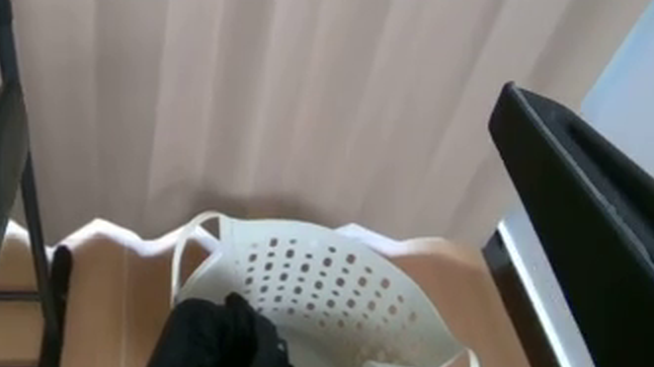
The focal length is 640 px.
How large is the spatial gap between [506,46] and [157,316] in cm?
83.5

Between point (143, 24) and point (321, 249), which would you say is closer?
point (143, 24)

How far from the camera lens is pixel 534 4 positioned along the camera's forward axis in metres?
1.083

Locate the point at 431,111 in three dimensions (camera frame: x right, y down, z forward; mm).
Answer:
(187, -136, 1234)

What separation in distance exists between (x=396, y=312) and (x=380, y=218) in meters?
0.375

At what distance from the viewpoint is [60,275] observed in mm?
1268

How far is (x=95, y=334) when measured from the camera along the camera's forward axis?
123.1 centimetres

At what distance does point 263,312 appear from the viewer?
126.3 centimetres

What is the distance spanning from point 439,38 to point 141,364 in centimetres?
80.7

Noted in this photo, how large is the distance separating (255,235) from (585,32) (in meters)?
0.646

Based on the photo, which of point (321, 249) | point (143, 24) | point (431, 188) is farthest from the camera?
point (431, 188)

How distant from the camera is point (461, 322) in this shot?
58.07 inches

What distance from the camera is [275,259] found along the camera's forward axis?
1.170m

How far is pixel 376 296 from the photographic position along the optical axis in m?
1.162

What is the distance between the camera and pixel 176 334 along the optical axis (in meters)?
0.899

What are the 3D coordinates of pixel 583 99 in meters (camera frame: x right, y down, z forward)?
(0.454, -0.155, 1.245)

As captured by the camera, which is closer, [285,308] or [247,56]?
[247,56]

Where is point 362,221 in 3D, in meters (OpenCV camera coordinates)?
(0.073, 0.084, 1.494)

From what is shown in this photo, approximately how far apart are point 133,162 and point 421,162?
574 mm

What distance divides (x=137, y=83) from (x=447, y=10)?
519 millimetres

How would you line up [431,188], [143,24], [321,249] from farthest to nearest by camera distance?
[431,188] > [321,249] > [143,24]

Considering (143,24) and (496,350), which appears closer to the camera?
(143,24)

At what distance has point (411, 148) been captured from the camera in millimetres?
1308
